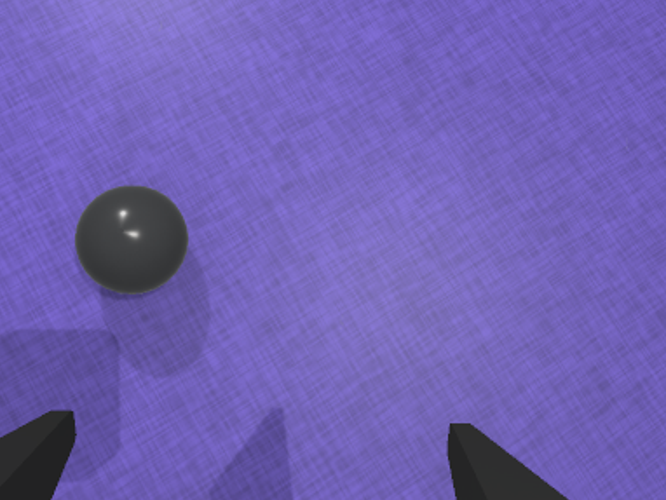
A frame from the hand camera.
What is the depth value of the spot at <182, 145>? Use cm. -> Maybe 27.0 centimeters.
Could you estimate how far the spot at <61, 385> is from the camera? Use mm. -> About 252 millimeters.
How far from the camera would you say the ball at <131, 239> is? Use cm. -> The depth is 22.1 centimeters.
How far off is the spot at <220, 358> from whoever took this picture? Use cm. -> 26.0 centimeters, roughly.
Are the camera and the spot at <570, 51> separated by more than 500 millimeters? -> No
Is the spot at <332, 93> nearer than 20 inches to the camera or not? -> Yes
